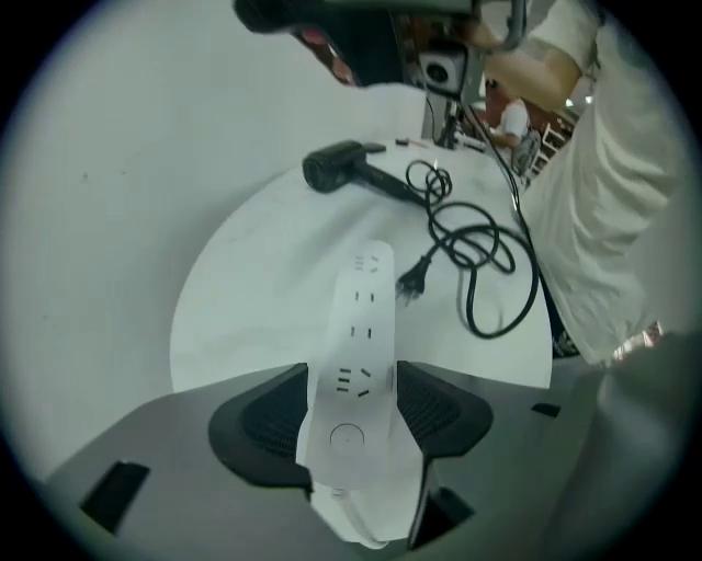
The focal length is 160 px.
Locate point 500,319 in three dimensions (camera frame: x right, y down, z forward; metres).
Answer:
(0.160, 0.042, 0.142)

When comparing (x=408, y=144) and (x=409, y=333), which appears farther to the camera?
(x=408, y=144)

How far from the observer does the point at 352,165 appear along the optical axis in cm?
25.7

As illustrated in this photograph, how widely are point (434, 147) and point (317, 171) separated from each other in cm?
51.1

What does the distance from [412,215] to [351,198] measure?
3.98 inches

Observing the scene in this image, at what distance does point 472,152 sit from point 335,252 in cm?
74.6

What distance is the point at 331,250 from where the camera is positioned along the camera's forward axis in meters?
0.197

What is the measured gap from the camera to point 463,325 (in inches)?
5.58

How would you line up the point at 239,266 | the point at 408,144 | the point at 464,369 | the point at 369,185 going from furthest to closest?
the point at 408,144 → the point at 369,185 → the point at 239,266 → the point at 464,369

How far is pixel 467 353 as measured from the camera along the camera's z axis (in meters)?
0.128

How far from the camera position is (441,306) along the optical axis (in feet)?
0.506

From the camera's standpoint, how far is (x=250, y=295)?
16.9 cm

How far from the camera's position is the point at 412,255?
0.189 metres

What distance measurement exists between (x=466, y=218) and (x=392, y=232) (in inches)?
5.50

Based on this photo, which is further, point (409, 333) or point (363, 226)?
point (363, 226)

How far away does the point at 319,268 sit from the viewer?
0.601 ft

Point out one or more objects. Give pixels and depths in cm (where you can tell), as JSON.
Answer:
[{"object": "white power strip", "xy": [358, 363]}, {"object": "black plug", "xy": [411, 282], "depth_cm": 16.1}]

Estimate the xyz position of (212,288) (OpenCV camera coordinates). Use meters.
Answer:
(-0.180, 0.010, 0.176)
